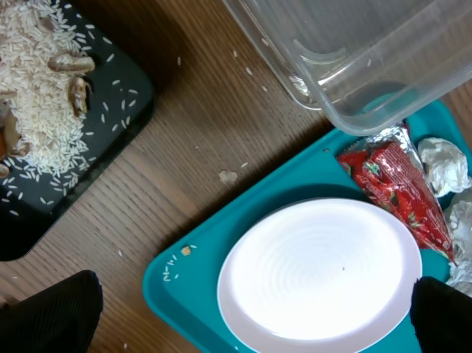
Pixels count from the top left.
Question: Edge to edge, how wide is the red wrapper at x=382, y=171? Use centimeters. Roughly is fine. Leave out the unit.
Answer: 3

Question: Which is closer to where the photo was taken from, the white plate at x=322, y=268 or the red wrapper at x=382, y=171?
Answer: red wrapper

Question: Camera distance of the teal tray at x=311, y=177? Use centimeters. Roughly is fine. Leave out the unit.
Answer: 27

